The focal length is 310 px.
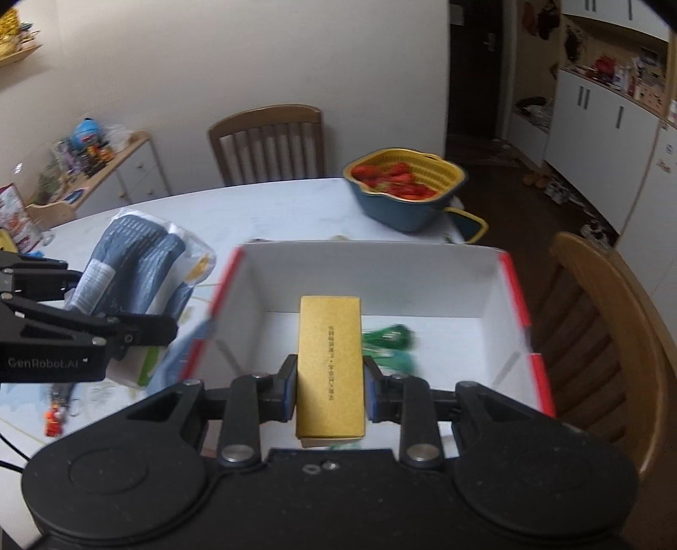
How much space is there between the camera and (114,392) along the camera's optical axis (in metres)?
0.325

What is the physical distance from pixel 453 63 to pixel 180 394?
305.8cm

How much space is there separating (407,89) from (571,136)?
149.1 centimetres

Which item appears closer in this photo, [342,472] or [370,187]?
[342,472]

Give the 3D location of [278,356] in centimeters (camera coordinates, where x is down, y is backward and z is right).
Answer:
(7.7, -35.1, -6.2)

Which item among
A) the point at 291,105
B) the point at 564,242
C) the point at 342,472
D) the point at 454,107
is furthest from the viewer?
the point at 454,107

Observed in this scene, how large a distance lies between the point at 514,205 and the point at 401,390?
2.208 m

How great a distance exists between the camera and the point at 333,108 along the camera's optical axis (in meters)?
1.113

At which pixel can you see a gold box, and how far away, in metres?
(330,364), 0.126 metres

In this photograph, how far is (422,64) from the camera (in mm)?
966

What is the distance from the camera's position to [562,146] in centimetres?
167.4

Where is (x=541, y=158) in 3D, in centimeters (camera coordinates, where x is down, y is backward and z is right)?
(-107.0, -199.7, 170.8)

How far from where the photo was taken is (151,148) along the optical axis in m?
1.150

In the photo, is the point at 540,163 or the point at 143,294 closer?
the point at 143,294

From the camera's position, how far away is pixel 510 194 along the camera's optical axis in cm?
193.9

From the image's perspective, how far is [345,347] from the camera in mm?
130

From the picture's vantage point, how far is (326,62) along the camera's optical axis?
3.192ft

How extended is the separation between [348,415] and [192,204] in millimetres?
641
